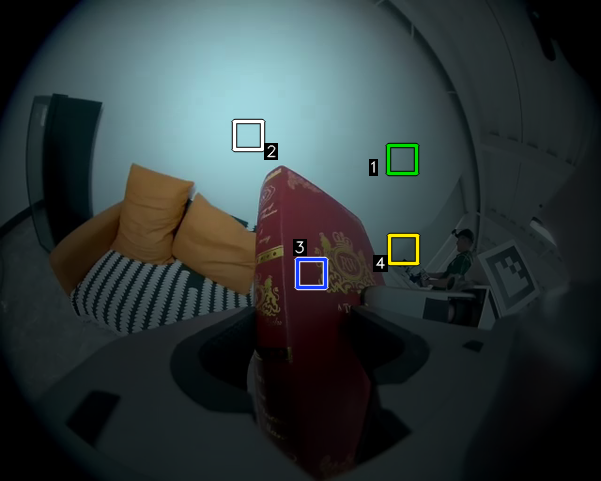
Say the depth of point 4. Approx. 1494 millimeters.
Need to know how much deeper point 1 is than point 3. Approx. 779 millimeters.
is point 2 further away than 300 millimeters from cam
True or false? True.
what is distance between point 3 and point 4 Approx. 1842 millimeters.
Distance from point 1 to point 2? Approx. 1102 millimeters.
